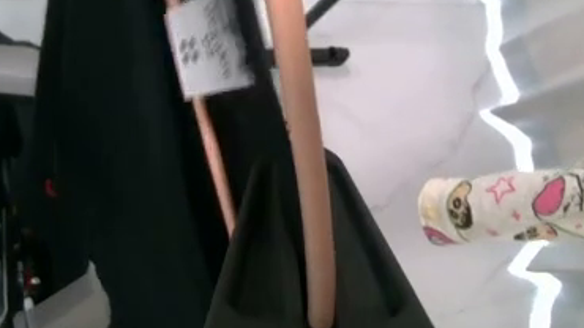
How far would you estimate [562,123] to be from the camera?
1.332m

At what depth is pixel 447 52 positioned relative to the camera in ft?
4.471

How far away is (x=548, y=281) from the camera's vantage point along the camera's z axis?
1359 mm

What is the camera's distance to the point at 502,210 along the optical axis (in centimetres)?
39.8

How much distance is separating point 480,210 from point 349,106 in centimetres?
85.1

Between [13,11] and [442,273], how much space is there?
110.9 centimetres

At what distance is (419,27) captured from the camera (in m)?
1.347

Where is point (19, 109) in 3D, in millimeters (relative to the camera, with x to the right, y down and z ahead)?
(-398, -80, 713)

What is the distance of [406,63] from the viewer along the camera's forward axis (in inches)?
51.93

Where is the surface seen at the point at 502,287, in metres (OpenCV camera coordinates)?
(0.524, 0.311, 1.313)

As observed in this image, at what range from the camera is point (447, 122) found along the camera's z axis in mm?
1331

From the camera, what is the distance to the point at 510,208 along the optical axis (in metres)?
0.392

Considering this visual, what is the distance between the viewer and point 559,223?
36.4cm

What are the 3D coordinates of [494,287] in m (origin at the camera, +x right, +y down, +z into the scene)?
(0.502, 0.310, 1.306)
